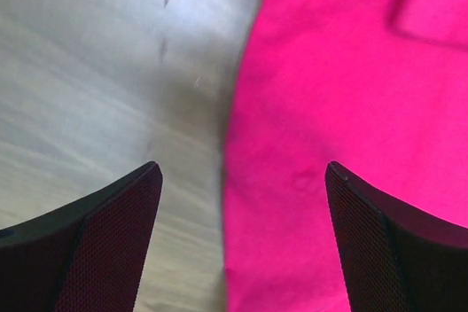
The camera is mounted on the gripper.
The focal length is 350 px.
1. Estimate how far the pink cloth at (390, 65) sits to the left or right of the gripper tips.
90 mm to the right
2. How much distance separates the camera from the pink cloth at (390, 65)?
215 mm
